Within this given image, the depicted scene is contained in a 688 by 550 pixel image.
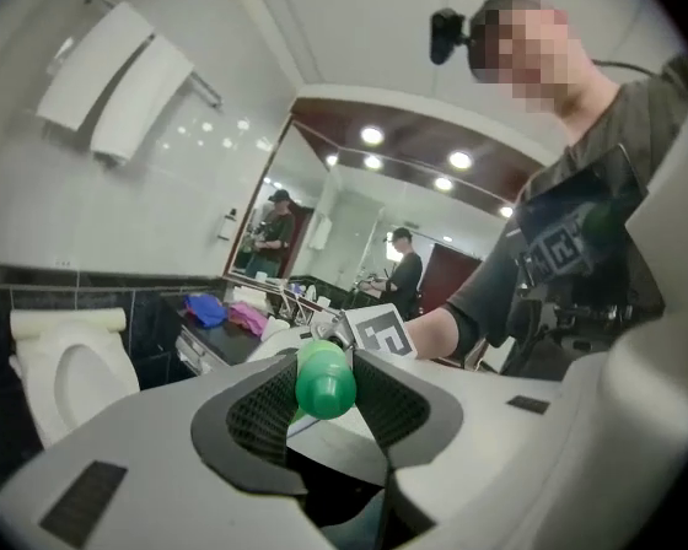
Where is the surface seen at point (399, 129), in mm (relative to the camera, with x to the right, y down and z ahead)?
(305, -730, 780)

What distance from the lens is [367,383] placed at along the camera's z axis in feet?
0.299

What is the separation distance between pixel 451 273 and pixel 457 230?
1.779ft

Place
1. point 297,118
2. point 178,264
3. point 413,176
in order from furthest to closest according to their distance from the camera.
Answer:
point 413,176
point 297,118
point 178,264

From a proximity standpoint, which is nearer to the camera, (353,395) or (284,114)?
(353,395)

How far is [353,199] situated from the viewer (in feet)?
7.824

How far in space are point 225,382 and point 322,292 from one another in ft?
8.013

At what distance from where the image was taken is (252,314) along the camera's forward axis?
77.0 centimetres

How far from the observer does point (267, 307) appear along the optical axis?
971mm

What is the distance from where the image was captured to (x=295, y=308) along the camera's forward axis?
1.092m

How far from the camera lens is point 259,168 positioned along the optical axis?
2.831 ft

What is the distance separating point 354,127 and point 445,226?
1.813 metres

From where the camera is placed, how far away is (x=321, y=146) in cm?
113.8

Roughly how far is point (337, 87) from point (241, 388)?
50.43 inches

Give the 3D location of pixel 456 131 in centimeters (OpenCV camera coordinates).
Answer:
(55.9, -66.2, 68.5)

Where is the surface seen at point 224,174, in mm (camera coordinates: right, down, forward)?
(-539, -454, 672)

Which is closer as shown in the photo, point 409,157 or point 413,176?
point 409,157

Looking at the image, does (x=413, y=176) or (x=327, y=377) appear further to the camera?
(x=413, y=176)

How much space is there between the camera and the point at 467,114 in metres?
0.628

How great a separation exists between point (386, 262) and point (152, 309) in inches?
94.74

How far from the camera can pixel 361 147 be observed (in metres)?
1.032

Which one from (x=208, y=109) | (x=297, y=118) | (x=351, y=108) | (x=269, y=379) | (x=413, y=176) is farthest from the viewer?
(x=413, y=176)

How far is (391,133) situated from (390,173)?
407mm
